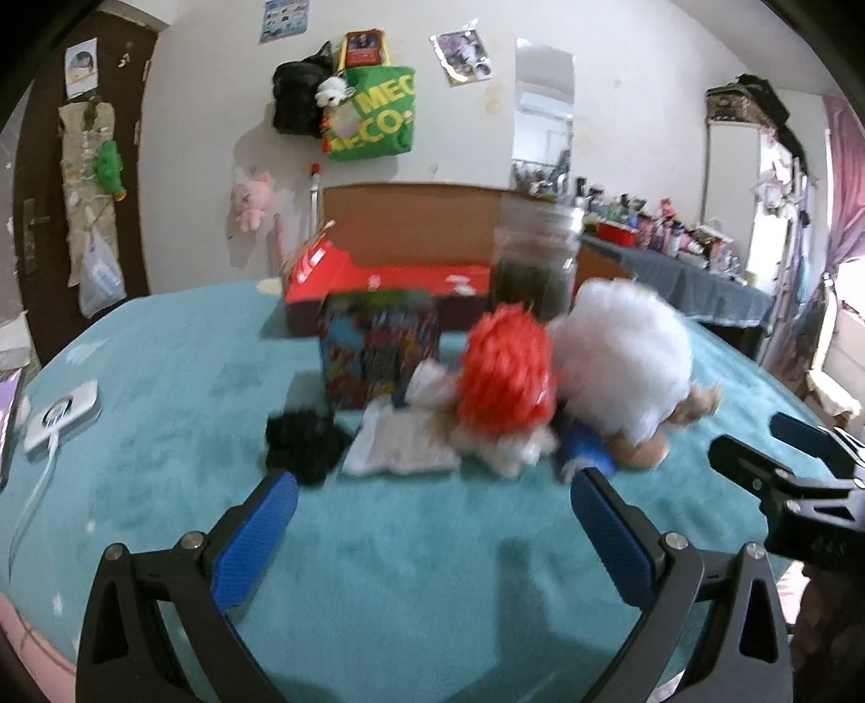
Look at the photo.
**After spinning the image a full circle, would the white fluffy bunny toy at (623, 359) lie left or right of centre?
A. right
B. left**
A

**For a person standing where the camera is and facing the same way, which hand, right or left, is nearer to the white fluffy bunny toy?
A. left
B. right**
B

